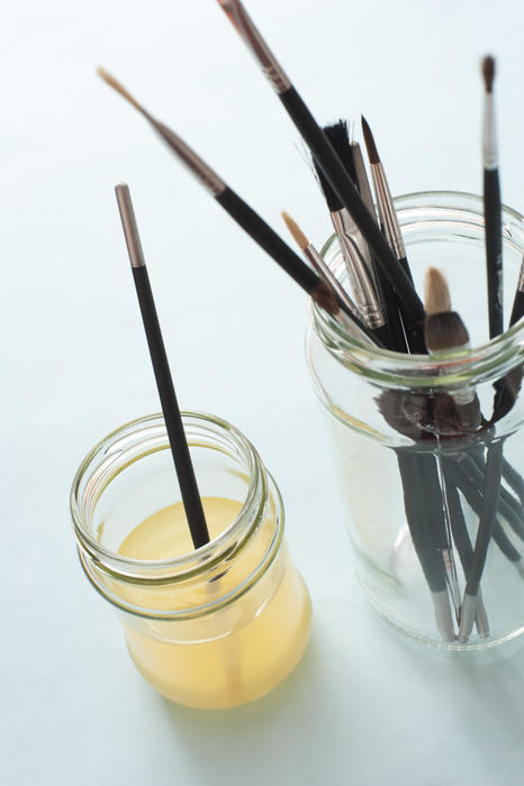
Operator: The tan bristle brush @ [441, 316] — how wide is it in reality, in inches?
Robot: Just about 0.4 in.
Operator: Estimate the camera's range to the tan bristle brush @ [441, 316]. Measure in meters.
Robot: 0.451 m.
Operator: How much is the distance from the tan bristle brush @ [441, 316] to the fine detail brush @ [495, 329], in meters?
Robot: About 0.035 m.
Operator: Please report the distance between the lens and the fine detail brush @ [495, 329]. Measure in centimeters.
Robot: Its depth is about 48.0 cm.
